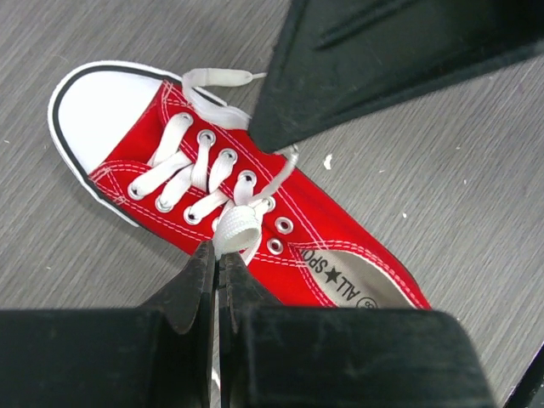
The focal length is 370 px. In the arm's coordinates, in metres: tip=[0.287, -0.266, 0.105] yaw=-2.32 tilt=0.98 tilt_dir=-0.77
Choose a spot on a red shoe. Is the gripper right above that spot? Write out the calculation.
Red shoe: pixel (172, 167)
Going straight down, the gripper lands at: (211, 248)
Offset right in the picture ~ -0.021 m
Offset up in the picture ~ 0.042 m
Picture right, in the arm's axes = (cos(yaw), sin(yaw)) = (cos(-2.32), sin(-2.32)) = (-0.681, -0.732)
Picture up, in the arm's axes = (-sin(yaw), cos(yaw)) = (0.732, -0.681)
Move = offset right * picture right + offset up * picture up = -0.021 * (-0.681, -0.732) + 0.042 * (0.732, -0.681) = (0.045, -0.013) m
New position = tip + move = (0.287, -0.266) + (0.045, -0.013) = (0.332, -0.279) m
Length of the move = sqrt(0.045**2 + (-0.013)**2) = 0.047 m
Lined up (within 0.02 m)? 0.047 >= 0.02, so no
